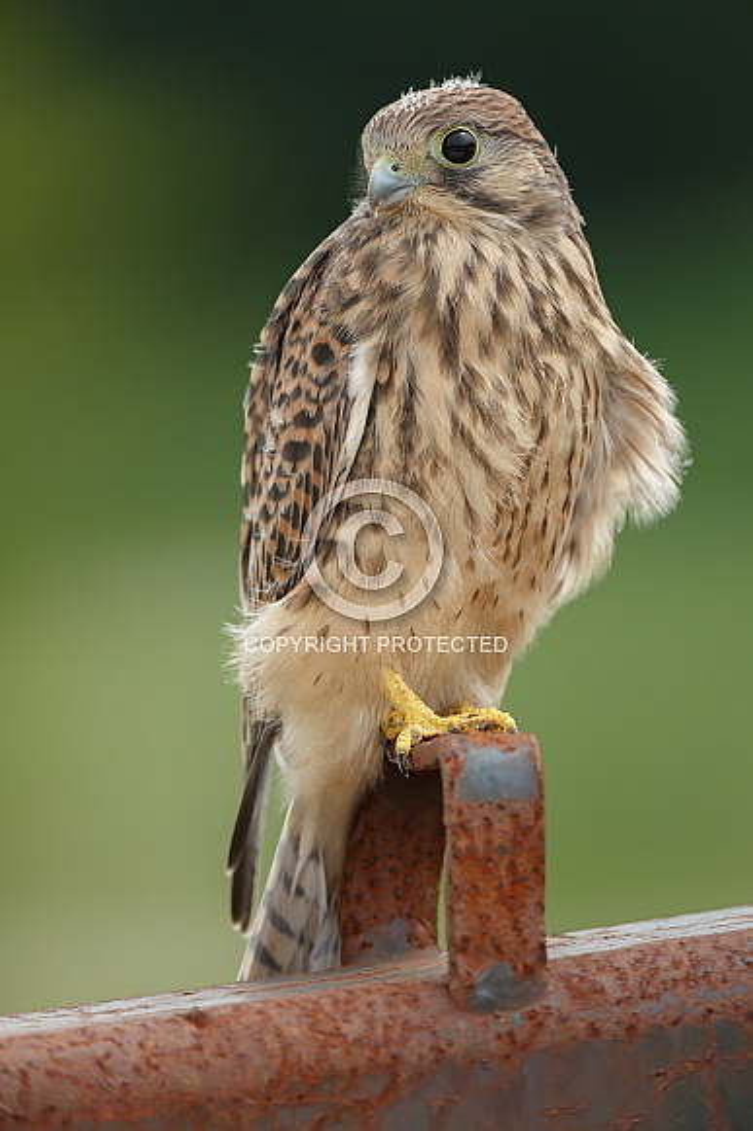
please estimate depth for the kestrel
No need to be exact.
Looking through the camera, the kestrel is about 34 in away.
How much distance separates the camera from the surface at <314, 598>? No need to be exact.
In camera coordinates, the surface at <314, 598> has a depth of 35 in.
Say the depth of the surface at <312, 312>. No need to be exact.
The camera depth at the surface at <312, 312> is 35 in.
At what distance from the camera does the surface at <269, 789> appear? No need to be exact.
The range from the camera to the surface at <269, 789> is 36 in.
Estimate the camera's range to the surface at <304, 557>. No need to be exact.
The surface at <304, 557> lies at roughly 35 in from the camera.
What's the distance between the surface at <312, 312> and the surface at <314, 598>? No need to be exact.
The surface at <314, 598> lies at a distance from the surface at <312, 312> of about 4 in.
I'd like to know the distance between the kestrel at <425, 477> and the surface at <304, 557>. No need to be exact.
Taking depth into account, the kestrel at <425, 477> and the surface at <304, 557> are 2 in apart.
